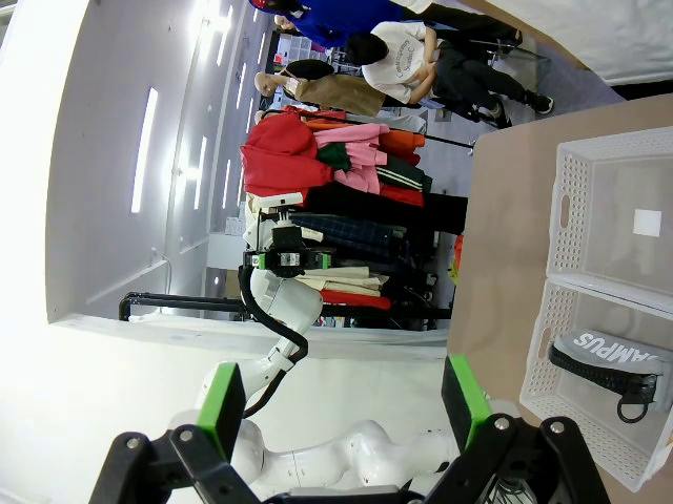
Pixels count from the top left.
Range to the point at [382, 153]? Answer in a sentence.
From the viewpoint of this photo, the point at [382, 153] is 1.8 m away.
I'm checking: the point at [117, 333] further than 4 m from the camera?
No.
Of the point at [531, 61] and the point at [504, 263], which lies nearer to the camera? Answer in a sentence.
Between the point at [531, 61] and the point at [504, 263], the one closer to the camera is the point at [504, 263].
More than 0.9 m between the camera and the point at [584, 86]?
Yes.
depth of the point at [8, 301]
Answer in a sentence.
The camera's distance to the point at [8, 301] comes out to 1.5 m.
